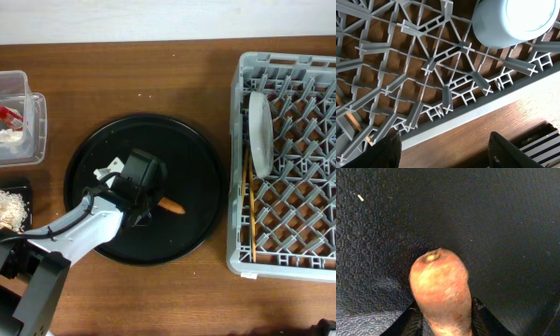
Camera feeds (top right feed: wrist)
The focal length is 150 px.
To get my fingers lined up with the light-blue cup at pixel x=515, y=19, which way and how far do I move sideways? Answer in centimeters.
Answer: Right 7 cm.
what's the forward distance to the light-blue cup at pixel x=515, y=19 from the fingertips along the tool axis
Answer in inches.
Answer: 3 in.
